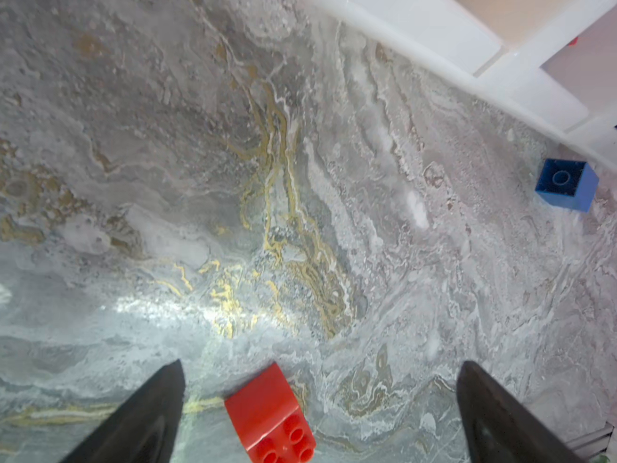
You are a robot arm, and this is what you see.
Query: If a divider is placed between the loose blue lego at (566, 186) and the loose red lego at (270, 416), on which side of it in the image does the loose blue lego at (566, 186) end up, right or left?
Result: right
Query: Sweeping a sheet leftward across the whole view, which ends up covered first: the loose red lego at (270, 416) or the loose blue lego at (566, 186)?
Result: the loose blue lego
